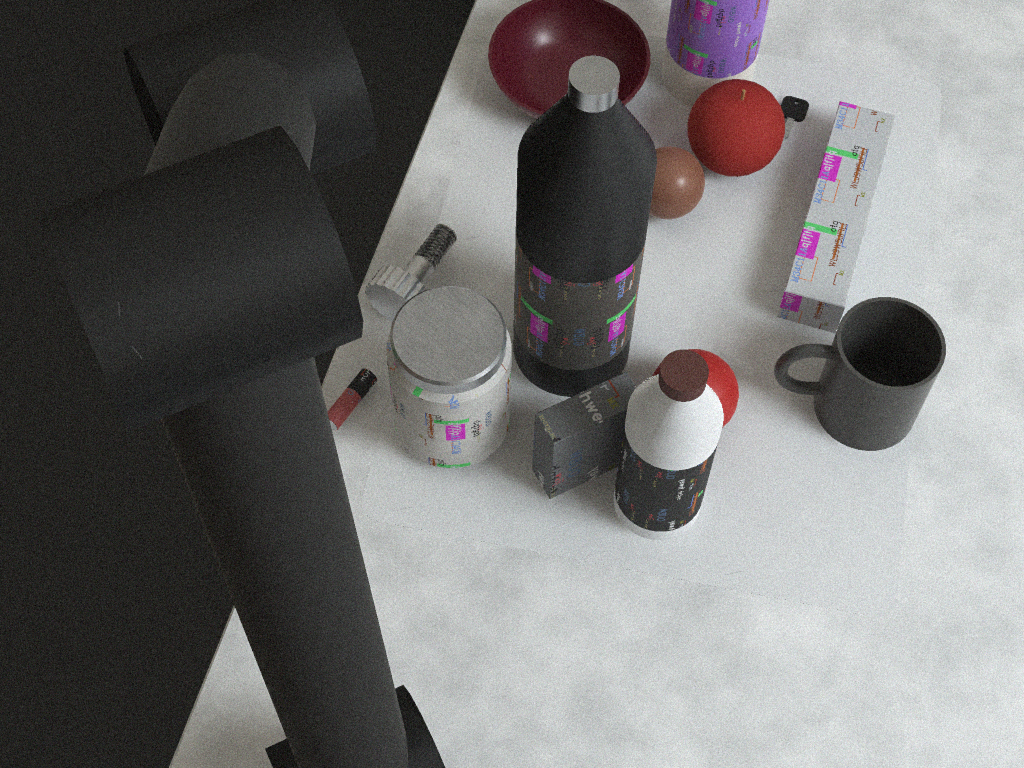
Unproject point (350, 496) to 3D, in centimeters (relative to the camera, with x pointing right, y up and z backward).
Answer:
(-11.6, -8.1, -113.9)

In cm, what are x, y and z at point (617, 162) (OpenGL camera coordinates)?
(6.4, 13.5, -96.4)

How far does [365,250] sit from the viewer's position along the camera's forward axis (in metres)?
1.992

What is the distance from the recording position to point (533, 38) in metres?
1.331

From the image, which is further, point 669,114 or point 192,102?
point 669,114

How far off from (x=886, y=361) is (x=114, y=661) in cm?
94.9

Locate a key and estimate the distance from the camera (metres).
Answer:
(793, 112), 1.311 metres

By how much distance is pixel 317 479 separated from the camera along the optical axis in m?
0.640

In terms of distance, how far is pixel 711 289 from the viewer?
48.36 inches

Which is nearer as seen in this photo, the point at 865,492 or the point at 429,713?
the point at 429,713

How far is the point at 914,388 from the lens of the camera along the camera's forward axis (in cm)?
108.3

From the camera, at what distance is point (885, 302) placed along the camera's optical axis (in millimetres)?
1120

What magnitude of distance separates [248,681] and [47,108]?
1250mm

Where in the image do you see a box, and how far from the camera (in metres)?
(837, 218), 1.216 metres

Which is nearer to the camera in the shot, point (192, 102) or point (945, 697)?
point (192, 102)

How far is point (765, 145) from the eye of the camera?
48.55 inches

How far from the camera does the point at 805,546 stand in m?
1.123

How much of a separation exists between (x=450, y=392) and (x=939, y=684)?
1.266 ft

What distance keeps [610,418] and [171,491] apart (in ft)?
2.905
